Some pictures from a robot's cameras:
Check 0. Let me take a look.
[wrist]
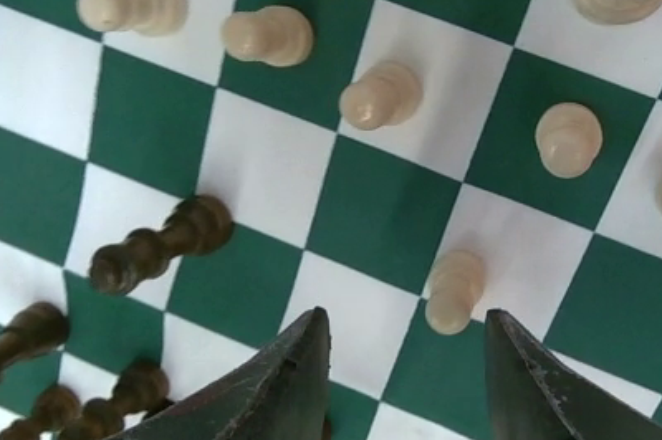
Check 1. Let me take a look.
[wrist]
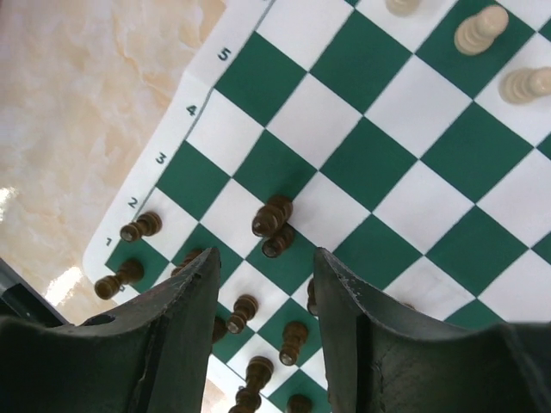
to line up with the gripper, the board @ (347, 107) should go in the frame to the left.
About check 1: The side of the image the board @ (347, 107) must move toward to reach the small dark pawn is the left.
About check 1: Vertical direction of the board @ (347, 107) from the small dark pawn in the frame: up
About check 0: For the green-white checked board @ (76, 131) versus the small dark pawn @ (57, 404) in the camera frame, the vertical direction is up.
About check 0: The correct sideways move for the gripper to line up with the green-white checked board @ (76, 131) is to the left.
